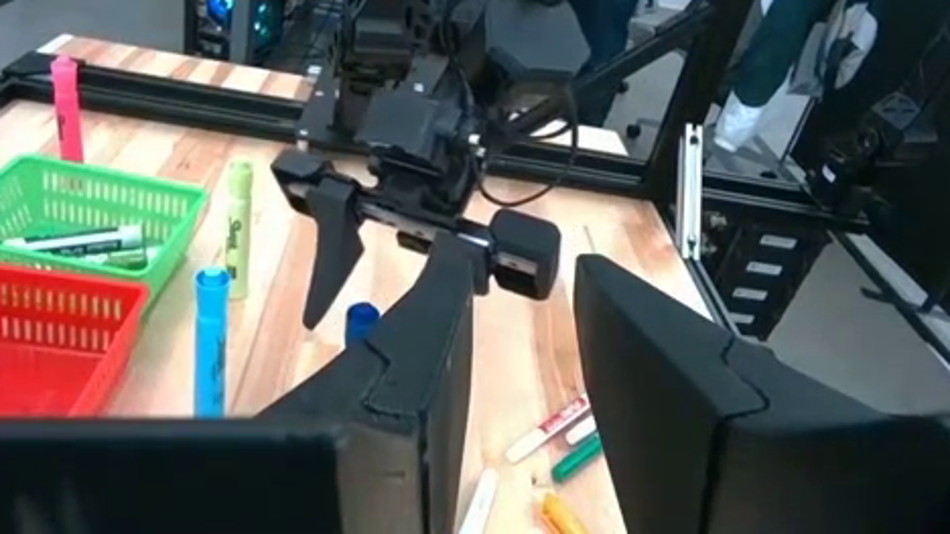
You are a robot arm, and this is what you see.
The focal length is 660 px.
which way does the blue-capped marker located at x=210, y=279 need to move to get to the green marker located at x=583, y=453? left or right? right
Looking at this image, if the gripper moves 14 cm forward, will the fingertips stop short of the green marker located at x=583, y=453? yes
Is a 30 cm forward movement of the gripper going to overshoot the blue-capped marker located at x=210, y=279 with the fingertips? yes
